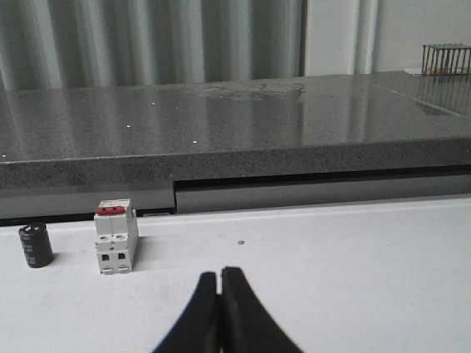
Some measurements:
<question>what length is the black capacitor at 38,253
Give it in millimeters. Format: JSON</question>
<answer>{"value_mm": 52}</answer>
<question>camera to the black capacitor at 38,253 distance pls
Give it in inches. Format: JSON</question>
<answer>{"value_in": 18.7}</answer>
